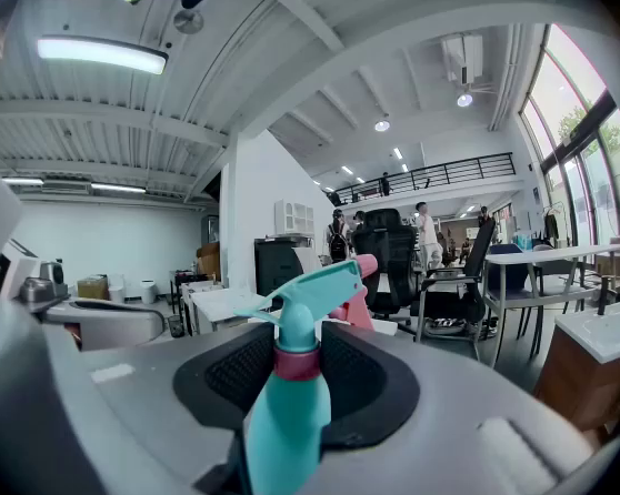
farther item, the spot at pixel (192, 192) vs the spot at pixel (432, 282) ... The spot at pixel (192, 192)
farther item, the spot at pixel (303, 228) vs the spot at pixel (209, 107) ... The spot at pixel (303, 228)
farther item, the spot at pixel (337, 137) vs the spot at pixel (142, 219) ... The spot at pixel (337, 137)
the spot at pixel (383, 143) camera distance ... 17.7 ft
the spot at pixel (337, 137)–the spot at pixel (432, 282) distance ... 23.6 ft
